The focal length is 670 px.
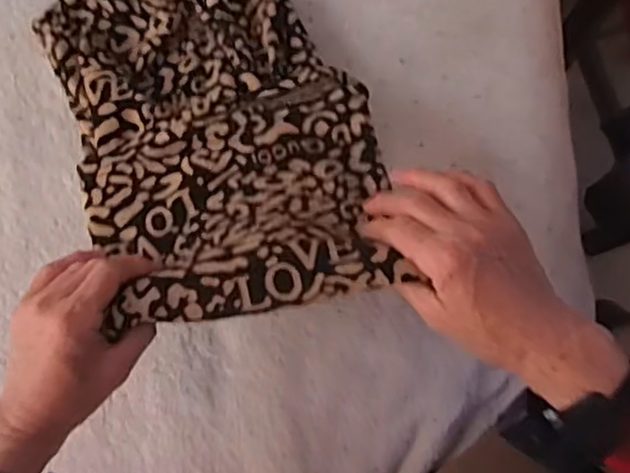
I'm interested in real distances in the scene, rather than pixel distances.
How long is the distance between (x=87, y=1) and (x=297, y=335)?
34.1 centimetres

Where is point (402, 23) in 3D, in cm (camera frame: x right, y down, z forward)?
(7.3, -18.0, 58.3)

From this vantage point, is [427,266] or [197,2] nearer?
[427,266]

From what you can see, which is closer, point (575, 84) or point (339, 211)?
point (339, 211)

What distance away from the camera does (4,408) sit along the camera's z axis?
0.402m

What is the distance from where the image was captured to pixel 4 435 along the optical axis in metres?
0.390

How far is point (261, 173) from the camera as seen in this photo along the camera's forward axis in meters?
0.490

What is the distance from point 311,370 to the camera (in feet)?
1.817

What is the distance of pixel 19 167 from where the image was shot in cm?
57.0

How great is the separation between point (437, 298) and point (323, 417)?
0.187m

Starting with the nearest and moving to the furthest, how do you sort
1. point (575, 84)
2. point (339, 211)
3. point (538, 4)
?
point (339, 211) → point (538, 4) → point (575, 84)

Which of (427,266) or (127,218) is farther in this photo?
(127,218)

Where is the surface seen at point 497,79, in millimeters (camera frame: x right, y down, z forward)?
(151, -130, 572)

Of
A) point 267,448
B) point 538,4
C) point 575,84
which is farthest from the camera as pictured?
point 575,84

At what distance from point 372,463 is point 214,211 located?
0.251 m

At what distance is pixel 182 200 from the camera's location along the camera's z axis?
0.489m

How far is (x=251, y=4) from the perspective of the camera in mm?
567

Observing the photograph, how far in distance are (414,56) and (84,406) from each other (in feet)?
1.264

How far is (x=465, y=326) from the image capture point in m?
0.408

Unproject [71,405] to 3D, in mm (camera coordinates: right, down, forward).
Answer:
(-151, 104, 402)

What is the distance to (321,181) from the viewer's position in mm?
485

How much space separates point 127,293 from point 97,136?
0.592ft

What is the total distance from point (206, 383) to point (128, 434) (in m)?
0.078
